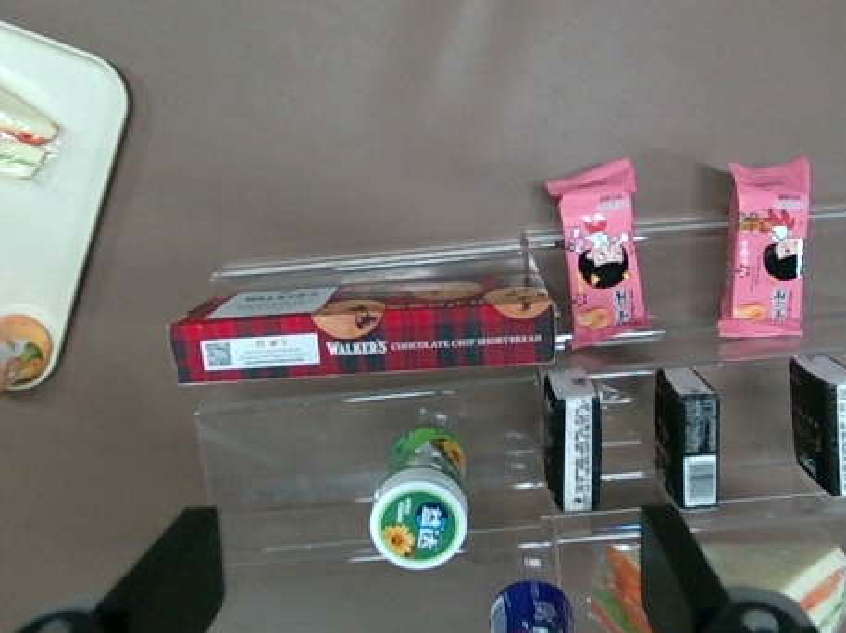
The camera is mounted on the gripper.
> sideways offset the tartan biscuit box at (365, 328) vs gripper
left by 0.064 metres
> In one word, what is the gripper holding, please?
Nothing
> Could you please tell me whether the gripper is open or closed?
The gripper is open.
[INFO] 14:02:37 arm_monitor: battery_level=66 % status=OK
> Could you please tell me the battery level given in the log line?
66 %
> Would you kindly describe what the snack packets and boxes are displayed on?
They are displayed on a clear plastic tiered rack over a plain greyish-brown surface.
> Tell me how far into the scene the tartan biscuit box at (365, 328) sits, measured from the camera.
0.441 metres
